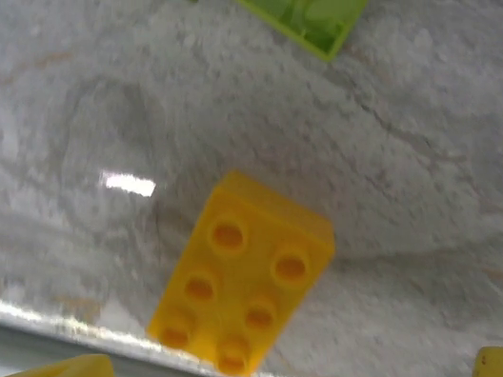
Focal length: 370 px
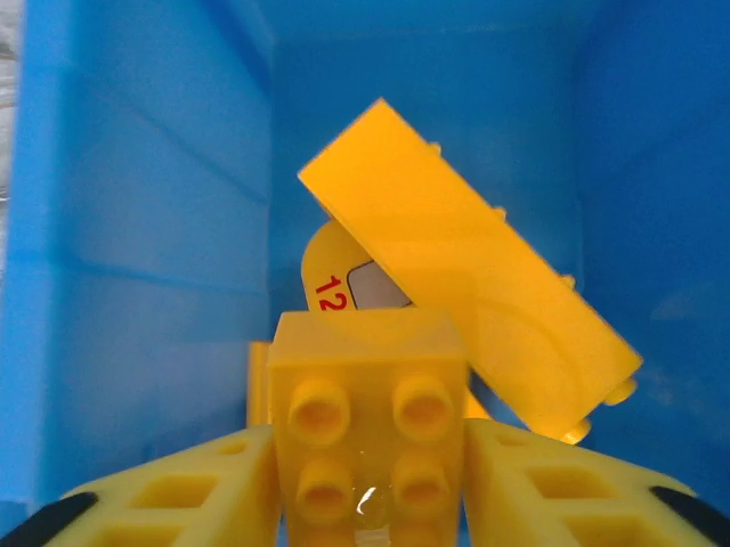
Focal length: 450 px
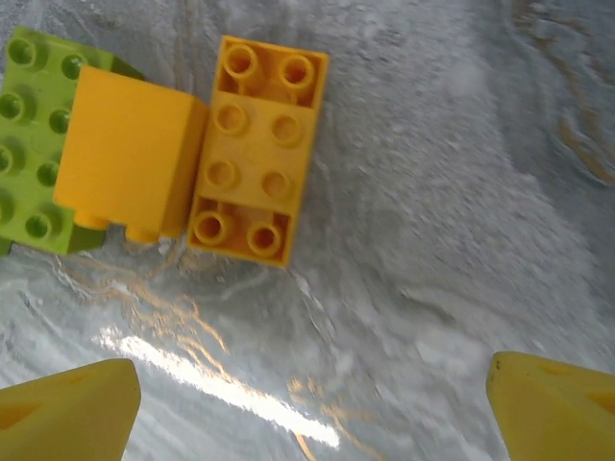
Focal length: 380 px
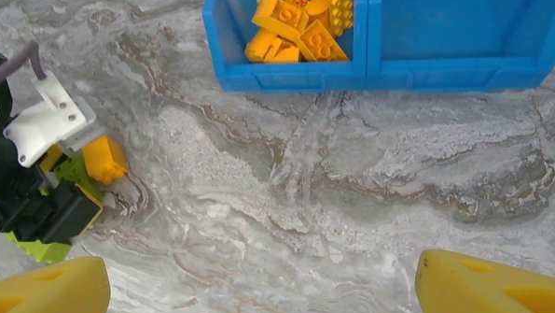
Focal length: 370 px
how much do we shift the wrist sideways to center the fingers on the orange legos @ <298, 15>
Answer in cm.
Centering the tool tip on the orange legos @ <298, 15> calls for a sideways translation of 4.5 centimetres right.
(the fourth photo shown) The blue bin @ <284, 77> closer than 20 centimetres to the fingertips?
no
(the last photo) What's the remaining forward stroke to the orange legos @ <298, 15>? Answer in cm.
The along-axis distance from the fingertips to the orange legos @ <298, 15> works out to 35.2 centimetres.
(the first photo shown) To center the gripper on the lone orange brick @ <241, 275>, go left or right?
Relative to my fingers, the lone orange brick @ <241, 275> is on my left.
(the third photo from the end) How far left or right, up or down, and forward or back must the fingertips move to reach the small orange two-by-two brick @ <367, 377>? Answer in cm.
For the tool tip to get to the small orange two-by-two brick @ <367, 377>, move it 0.1 centimetres left, 2.5 centimetres up and 1.1 centimetres back.
